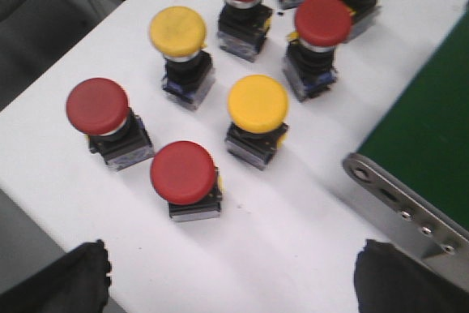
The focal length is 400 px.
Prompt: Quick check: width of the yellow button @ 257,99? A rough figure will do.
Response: 36 mm.

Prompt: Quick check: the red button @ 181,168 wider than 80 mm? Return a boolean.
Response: False

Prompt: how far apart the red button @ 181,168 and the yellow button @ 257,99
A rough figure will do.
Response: 63 mm.

